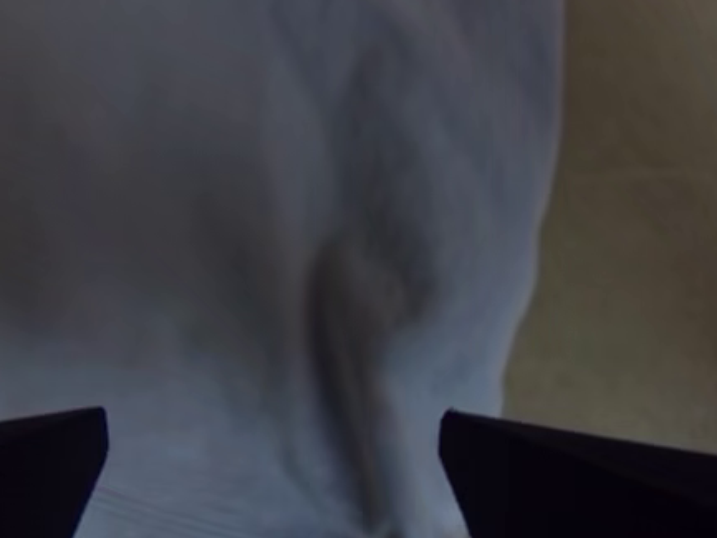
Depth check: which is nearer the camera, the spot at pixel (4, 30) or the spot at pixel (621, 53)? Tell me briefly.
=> The spot at pixel (4, 30) sits closer.
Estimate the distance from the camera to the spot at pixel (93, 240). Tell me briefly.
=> Somewhere near 155 millimetres.
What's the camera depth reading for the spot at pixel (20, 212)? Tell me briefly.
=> The spot at pixel (20, 212) sits about 154 millimetres away.
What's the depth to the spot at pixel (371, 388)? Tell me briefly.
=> It's about 152 millimetres away.
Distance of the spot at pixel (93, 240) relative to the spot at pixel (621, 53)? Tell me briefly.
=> Straight line: 203 millimetres.
